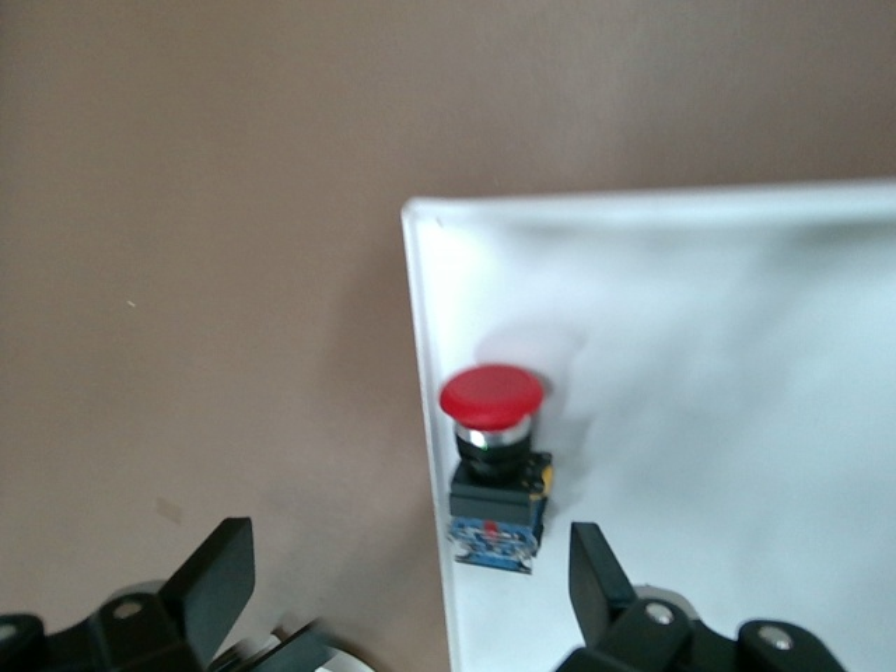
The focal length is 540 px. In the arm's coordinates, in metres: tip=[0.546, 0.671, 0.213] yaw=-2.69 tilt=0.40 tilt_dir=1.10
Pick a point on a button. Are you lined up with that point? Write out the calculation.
Button: pixel (494, 464)
Going straight down, the gripper lands at: (461, 452)
Gap right in the image ≈ 0.013 m
Gap up in the image ≈ -0.004 m
Image right, in the arm's axes = (cos(yaw), sin(yaw)) = (cos(-2.69), sin(-2.69)) = (-0.900, -0.436)
Image up, in the arm's axes = (-sin(yaw), cos(yaw)) = (0.436, -0.900)
Move = gap right × image right + gap up × image up = 0.013 × (-0.900, -0.436) + (-0.004) × (0.436, -0.900) = (-0.013, -0.002) m
New position = tip + move = (0.546, 0.671) + (-0.013, -0.002) = (0.533, 0.669) m
Length of the move = √((-0.013)² + (-0.002)²) = 0.013 m
Lined up (within 0.02 m)? 0.013 < 0.02, so yes
